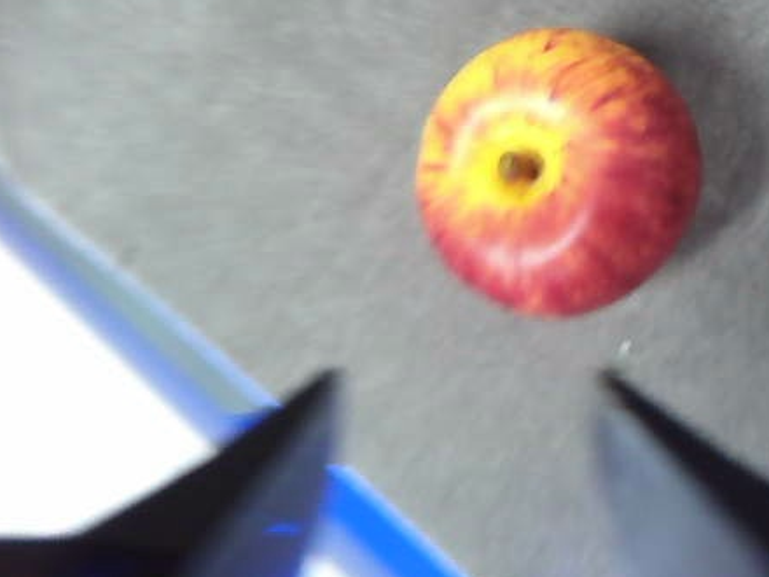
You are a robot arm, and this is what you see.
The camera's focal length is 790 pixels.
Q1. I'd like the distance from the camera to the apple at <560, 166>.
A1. approximately 18.9 centimeters

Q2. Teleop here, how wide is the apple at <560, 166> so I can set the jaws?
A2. approximately 7.1 centimeters

